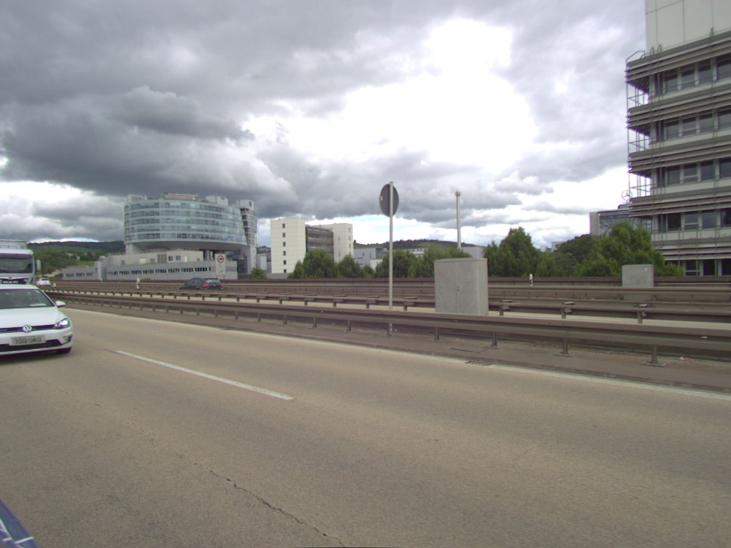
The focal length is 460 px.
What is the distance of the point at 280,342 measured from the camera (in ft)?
36.7

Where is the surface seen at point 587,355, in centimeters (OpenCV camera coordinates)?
(389, 138, 813)

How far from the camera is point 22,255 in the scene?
2718 cm

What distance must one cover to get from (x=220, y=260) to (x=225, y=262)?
0.58 meters

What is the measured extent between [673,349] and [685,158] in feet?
148

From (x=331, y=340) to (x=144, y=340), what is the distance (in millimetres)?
5173

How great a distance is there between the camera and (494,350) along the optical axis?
28.8 ft

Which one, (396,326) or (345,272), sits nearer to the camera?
(396,326)

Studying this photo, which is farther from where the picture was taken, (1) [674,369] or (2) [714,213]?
(2) [714,213]

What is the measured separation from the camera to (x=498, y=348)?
29.2 ft

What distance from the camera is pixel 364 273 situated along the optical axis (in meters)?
53.4

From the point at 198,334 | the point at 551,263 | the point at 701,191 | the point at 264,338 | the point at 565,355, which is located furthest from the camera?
the point at 701,191

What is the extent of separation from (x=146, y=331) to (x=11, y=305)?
165 inches

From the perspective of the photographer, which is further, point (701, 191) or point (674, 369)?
point (701, 191)

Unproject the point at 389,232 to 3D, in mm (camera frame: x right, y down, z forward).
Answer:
(547, -933, 10656)

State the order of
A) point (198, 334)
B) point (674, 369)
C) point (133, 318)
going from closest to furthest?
point (674, 369) < point (198, 334) < point (133, 318)

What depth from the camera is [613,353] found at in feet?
26.7

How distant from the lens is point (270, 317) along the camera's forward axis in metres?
15.0

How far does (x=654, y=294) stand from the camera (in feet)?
65.7

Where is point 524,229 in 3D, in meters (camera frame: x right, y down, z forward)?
(11.80, -3.23, 34.42)

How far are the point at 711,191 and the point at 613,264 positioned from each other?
19.8m

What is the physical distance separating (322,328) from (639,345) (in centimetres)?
758

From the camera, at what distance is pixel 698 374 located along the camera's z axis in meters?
6.58
